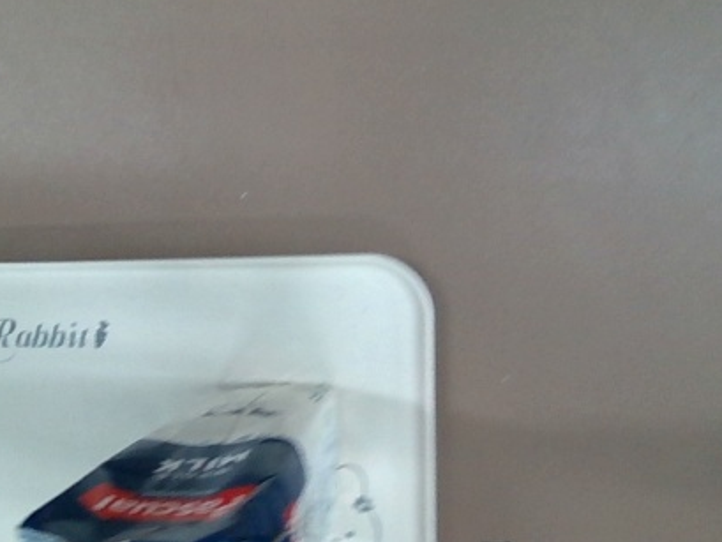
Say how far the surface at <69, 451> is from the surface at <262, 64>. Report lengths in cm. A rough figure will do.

25

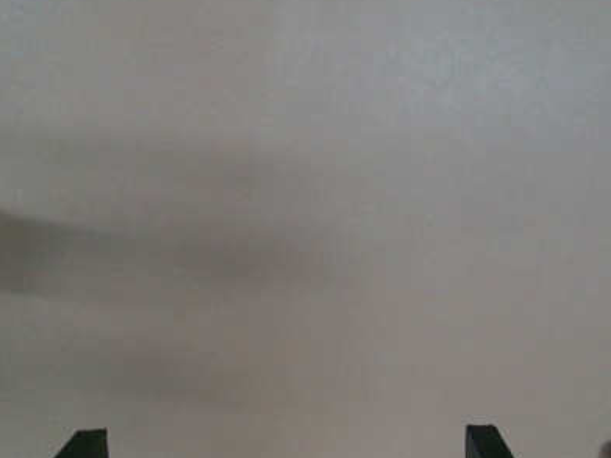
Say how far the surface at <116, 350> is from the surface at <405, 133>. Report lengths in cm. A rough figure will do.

36

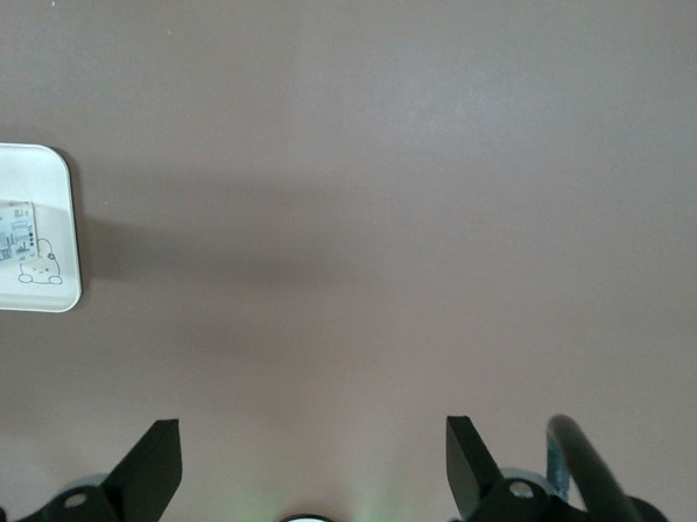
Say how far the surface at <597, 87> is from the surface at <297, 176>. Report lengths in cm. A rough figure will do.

37

